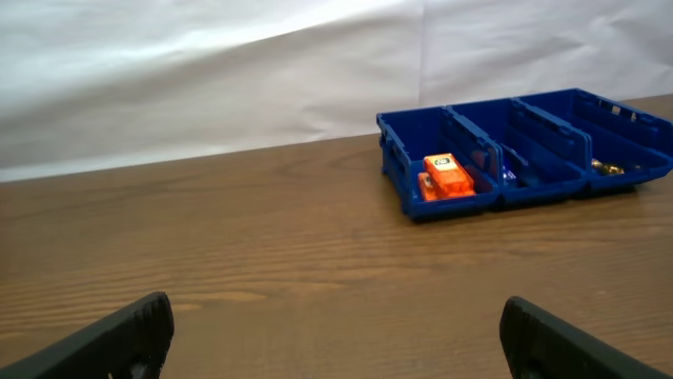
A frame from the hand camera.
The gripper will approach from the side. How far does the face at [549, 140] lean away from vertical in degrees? 0°
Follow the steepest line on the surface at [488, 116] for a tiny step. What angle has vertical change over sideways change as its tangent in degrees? 85°
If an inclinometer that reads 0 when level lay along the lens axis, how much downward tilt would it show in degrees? 32°
